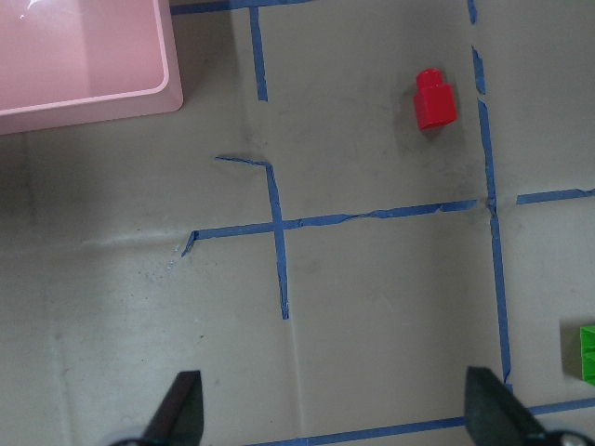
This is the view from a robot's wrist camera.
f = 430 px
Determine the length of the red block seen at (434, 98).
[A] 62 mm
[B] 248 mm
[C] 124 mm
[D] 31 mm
A
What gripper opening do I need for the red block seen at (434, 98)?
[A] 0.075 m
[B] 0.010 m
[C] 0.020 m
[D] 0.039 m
D
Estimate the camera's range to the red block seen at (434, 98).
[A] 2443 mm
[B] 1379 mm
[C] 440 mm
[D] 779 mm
C
